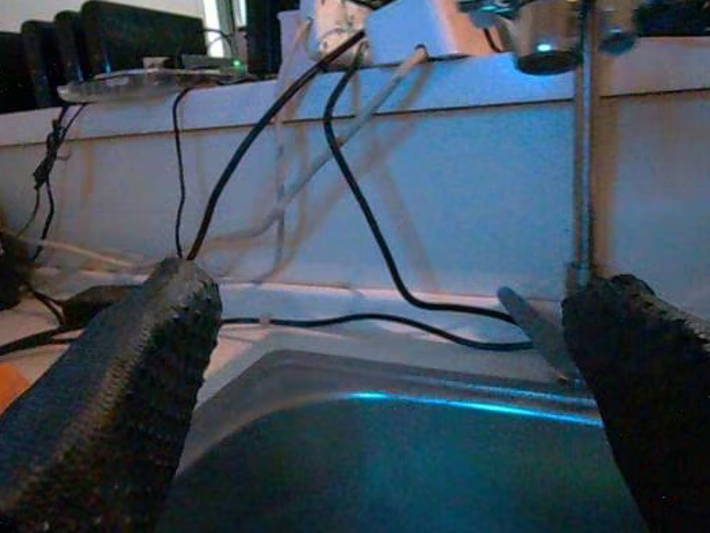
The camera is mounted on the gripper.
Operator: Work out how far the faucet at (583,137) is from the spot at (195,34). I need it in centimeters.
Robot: 57.6 cm
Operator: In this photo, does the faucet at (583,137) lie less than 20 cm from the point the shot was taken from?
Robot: no
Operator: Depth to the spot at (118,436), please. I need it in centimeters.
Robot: 6.3 cm
